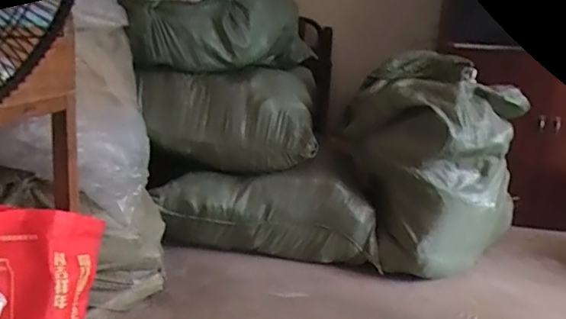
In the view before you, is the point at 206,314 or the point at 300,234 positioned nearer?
the point at 206,314

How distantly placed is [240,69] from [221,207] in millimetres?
474

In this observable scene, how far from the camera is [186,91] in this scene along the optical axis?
166.2 centimetres

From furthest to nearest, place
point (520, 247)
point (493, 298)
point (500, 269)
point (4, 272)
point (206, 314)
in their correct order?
1. point (520, 247)
2. point (500, 269)
3. point (493, 298)
4. point (206, 314)
5. point (4, 272)

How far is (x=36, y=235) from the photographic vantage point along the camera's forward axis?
1.201 metres

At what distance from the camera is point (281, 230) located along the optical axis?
177.9cm

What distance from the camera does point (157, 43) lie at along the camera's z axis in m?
1.587

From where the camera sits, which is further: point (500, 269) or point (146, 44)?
point (500, 269)

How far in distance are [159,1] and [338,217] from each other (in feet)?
2.876

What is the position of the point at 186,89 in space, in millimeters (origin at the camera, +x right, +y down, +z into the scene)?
(-304, -220, 1656)

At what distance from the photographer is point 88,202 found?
132.0cm

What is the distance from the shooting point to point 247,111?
1625mm

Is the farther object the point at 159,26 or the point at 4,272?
the point at 159,26

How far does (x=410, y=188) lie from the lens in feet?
5.495

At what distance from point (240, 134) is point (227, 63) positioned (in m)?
0.254

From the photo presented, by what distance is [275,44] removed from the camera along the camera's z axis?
1.925 meters

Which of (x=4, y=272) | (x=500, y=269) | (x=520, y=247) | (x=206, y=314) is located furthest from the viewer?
(x=520, y=247)

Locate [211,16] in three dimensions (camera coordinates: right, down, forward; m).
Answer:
(-0.220, -0.441, 1.619)

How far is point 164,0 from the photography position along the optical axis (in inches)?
60.08

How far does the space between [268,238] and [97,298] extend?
59.6 cm

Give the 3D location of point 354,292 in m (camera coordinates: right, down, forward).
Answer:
(0.222, 0.414, 1.633)

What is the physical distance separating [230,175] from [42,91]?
875 millimetres

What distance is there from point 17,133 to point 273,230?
2.910ft
